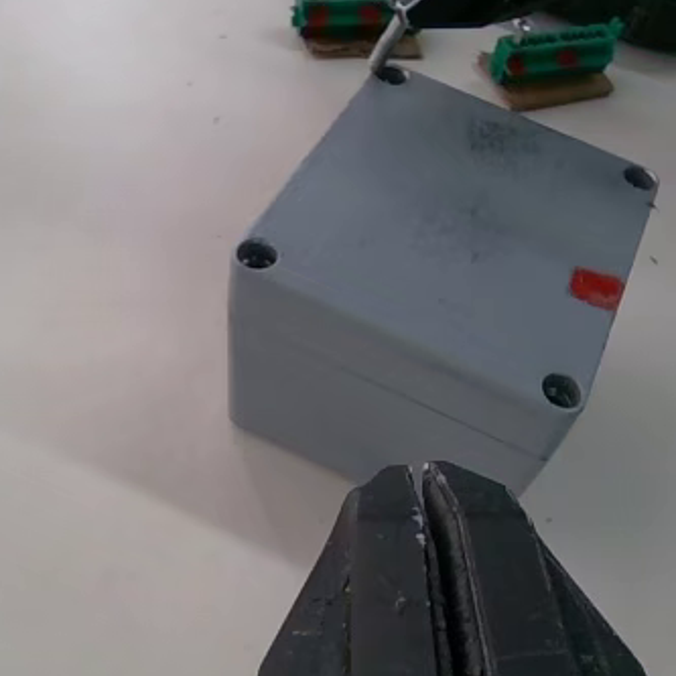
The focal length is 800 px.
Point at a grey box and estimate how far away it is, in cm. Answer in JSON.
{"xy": [429, 281], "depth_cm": 14.2}
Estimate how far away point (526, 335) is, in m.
0.139
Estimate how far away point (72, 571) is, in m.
0.156
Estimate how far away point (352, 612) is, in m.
0.068
